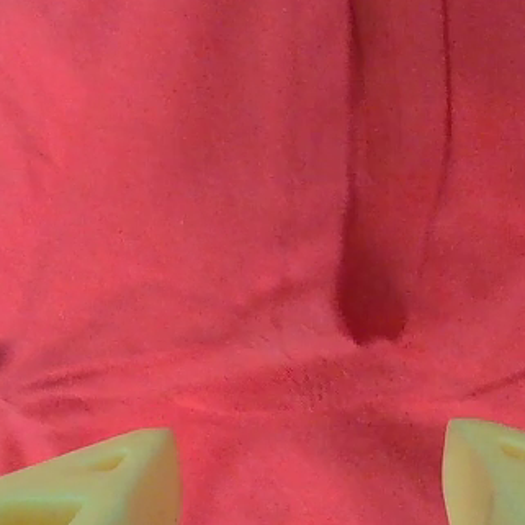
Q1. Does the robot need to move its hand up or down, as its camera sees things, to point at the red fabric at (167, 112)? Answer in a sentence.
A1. That's a move up.

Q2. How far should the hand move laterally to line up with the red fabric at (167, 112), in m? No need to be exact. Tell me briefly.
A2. Something like 0.04 metres left.

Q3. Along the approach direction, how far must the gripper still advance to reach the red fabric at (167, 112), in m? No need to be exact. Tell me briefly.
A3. About 0.09 metres, forward only.

